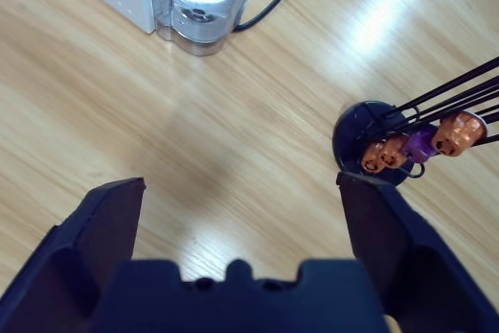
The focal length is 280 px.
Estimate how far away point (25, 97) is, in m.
0.276
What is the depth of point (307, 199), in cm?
32.9
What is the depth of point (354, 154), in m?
0.335
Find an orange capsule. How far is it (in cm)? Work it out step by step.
Pixel: (463, 129)
Endpoints: (445, 118), (468, 147)
Size in pixels = √((468 − 445)² + (147 − 118)²) = 37 px
Real size ≈ 2.8 cm
Depth = focal length × real size ÷ size in pixels = 280 × 2.8 ÷ 37 = 21.2 cm
